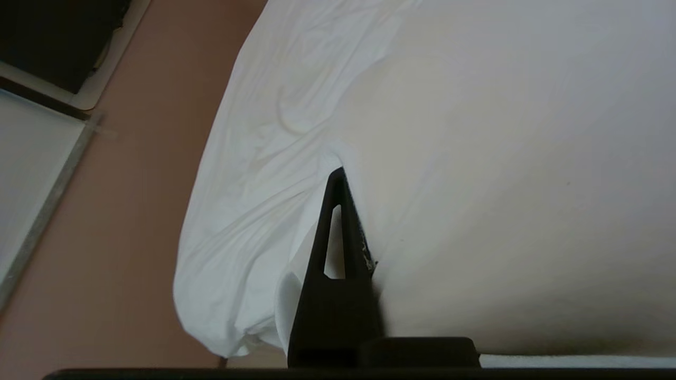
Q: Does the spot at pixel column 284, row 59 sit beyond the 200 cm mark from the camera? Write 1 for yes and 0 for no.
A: 0
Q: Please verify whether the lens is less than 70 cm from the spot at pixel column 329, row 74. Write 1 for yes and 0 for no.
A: 0
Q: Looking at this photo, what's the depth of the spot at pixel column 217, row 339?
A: 78.8 cm
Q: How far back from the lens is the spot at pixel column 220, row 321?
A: 76.1 cm
